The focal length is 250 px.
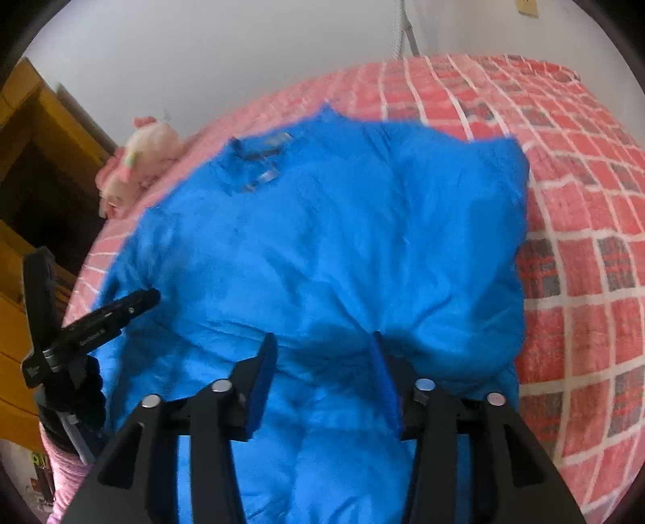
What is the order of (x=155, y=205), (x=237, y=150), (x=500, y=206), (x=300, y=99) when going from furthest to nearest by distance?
(x=300, y=99) → (x=155, y=205) → (x=237, y=150) → (x=500, y=206)

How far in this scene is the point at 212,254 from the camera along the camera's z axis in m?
0.20

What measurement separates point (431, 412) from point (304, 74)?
1.03m

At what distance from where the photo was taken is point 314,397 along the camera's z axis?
11.8 centimetres

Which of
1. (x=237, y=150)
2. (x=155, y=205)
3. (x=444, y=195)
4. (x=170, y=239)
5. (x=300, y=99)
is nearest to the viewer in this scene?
(x=444, y=195)

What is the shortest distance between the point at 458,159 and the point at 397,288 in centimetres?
9.2

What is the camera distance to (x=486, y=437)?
4.9 centimetres

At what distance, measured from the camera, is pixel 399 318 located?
0.407 feet

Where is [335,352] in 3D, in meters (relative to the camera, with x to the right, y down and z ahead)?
(0.007, 0.041, 0.128)

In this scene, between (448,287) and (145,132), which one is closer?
(448,287)

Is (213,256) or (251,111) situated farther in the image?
(251,111)

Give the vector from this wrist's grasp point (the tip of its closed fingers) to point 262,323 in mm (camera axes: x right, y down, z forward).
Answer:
(-39, -7, 20)

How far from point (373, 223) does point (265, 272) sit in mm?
78

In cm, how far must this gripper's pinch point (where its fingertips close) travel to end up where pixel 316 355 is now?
0.9

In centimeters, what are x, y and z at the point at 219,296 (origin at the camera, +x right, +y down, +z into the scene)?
(-7.6, 1.5, 17.3)

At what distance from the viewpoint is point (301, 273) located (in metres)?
0.16

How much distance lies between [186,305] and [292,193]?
13.2cm

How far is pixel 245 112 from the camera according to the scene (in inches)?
18.60

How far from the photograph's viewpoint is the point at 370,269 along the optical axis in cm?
14.5

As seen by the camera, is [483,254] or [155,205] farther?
[155,205]

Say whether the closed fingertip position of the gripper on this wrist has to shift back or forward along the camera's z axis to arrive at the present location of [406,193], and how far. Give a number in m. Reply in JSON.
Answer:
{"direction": "forward", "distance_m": 0.021}

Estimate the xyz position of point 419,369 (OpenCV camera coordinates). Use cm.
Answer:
(4.6, 4.5, 10.7)

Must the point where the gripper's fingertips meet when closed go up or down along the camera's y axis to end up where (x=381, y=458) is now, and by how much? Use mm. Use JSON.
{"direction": "down", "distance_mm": 48}

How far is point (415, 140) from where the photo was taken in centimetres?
18.2

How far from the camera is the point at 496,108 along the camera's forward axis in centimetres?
18.9

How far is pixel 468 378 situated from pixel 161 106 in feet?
4.91

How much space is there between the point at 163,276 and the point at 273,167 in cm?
16.6
